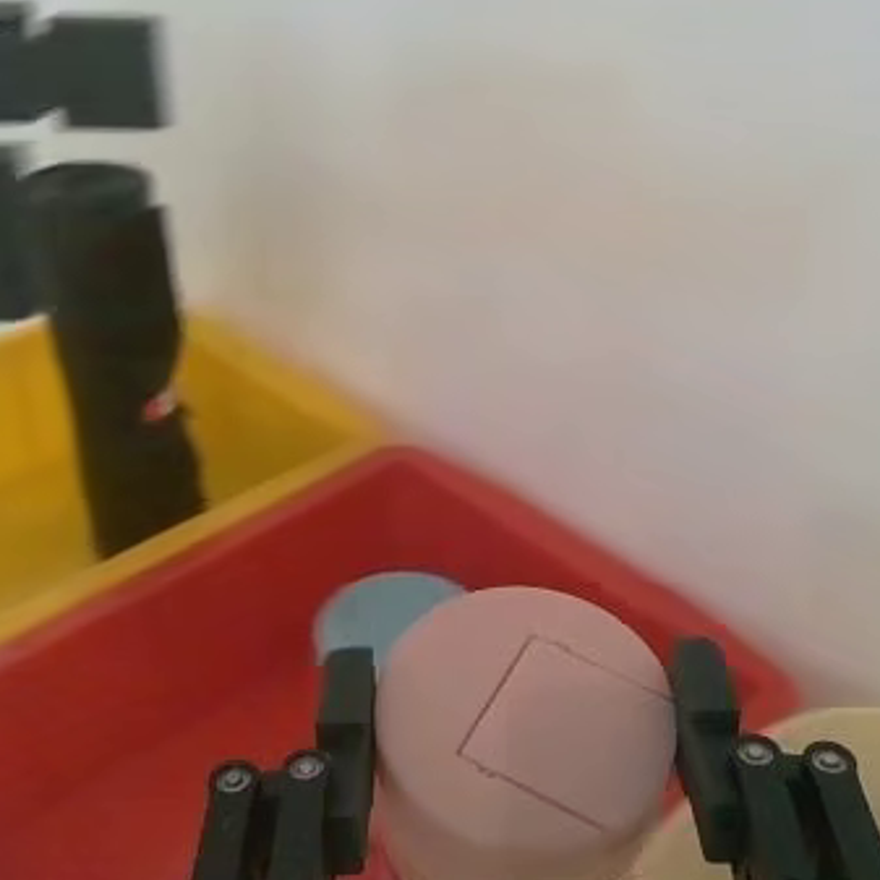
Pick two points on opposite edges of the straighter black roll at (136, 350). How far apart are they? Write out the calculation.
Physical size ≈ 3.7 cm
Endpoints: (62, 364), (177, 343)
Size in pixels = √((177 − 62)² + (364 − 343)²) = 117 px
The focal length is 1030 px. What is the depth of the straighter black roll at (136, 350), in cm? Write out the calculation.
Depth = focal length × physical size ÷ size in pixels = 1030 × 3.7 ÷ 117 = 32.6 cm
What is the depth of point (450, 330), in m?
0.379
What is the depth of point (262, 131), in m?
0.411
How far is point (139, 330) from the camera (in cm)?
33.4
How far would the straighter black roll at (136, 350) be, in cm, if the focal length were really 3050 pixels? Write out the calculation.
Depth = focal length × physical size ÷ size in pixels = 3050 × 3.7 ÷ 117 = 96.5 cm
